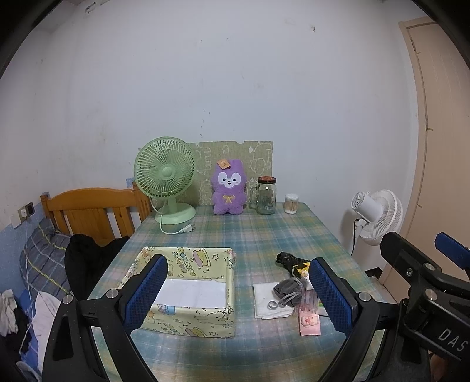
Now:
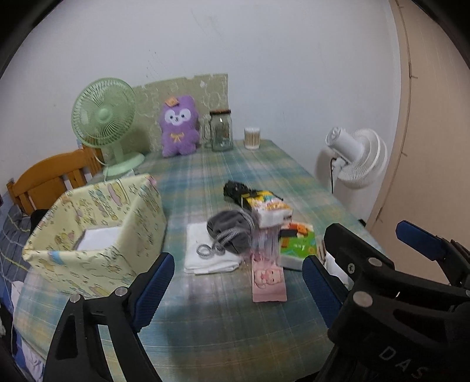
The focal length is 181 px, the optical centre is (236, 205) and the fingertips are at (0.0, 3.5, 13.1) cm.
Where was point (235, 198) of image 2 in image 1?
[285, 264]
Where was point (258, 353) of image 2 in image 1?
[304, 365]
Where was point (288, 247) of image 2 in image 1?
[323, 302]
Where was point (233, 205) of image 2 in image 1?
[283, 269]
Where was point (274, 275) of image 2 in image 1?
[313, 319]
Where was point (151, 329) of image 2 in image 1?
[233, 355]
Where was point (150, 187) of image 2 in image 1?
[233, 259]
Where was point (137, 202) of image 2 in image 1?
[232, 273]
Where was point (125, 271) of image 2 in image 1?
[231, 320]
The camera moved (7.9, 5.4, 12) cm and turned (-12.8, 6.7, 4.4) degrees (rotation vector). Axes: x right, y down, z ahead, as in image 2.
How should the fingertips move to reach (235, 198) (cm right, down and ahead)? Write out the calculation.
Match in image 1: (285, 264)
Lens distortion: too large to triangulate
Depth by eye ≈ 32.8 cm
Right of the camera ≈ -0.3 cm
Down from the camera ≈ -1.4 cm
Offset = (right, down, depth) - fingertips = (-0.3, -1.4, 32.8) - (0.0, 3.5, 13.1) = (-0.3, -4.9, 19.7) cm
Would closing now pinch that exact spot? no
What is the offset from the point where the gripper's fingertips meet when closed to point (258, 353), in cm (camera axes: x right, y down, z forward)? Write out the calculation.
Match in image 1: (304, 365)
Lens distortion: too large to triangulate
Depth by eye ≈ 13.6 cm
Right of the camera ≈ 2.2 cm
Down from the camera ≈ 14.8 cm
Offset = (right, down, depth) - fingertips = (2.2, 14.8, 13.6) - (0.0, 3.5, 13.1) = (2.2, 11.3, 0.5) cm
Would closing now pinch that exact spot? no
